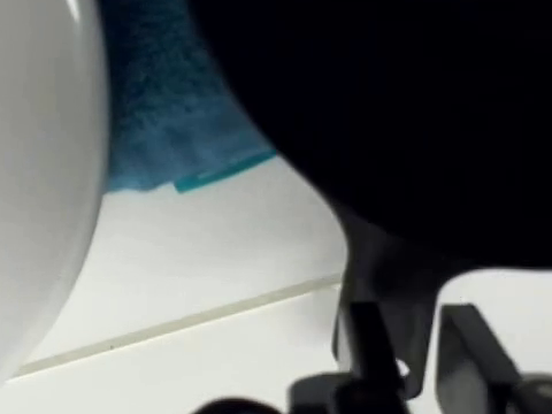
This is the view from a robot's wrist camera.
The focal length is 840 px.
the surface at (44, 247) camera depth	16cm
depth to the surface at (4, 148)	14cm
point-to-point distance the surface at (44, 220)–the surface at (181, 69)	4cm
the surface at (166, 242) z-depth	19cm
the surface at (181, 69) depth value	16cm
the surface at (201, 354) z distance from camera	22cm
the surface at (44, 247) → the surface at (313, 261) length	7cm
camera-to-surface at (313, 261) distance	20cm
